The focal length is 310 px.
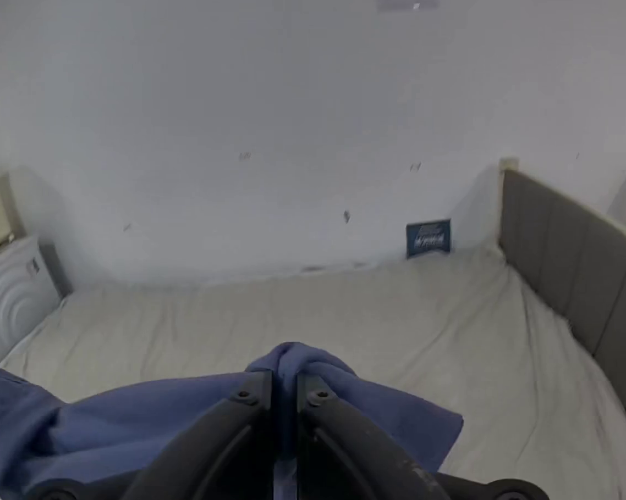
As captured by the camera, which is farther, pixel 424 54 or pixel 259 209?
pixel 259 209

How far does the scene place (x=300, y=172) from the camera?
1102 mm

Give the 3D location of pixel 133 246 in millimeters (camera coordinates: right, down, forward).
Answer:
(-832, -10, 1299)

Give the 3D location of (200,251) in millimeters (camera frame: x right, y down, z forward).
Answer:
(-478, 10, 1273)

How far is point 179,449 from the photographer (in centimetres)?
6.1

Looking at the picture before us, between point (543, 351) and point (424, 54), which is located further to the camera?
point (424, 54)

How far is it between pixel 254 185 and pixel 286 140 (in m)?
0.21

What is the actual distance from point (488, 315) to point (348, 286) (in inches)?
18.11

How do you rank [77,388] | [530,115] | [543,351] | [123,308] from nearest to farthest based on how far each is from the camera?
[543,351] < [77,388] < [530,115] < [123,308]

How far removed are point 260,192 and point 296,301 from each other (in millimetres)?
435

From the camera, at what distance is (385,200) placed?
1.12 metres

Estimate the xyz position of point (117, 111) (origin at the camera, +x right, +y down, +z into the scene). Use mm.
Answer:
(-798, -573, 1036)

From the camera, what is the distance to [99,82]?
3.220 feet

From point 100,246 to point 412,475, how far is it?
5.464 ft

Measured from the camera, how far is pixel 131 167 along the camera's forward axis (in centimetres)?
113.9

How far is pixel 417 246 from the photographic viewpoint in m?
1.18

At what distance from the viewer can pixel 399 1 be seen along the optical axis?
81.2cm

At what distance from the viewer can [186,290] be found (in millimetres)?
1173

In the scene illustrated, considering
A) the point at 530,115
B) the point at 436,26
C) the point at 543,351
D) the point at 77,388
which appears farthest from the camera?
the point at 530,115

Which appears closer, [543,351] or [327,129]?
[543,351]

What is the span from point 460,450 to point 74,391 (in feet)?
3.20

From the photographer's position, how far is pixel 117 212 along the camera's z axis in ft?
4.05

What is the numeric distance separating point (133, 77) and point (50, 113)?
21.76 inches
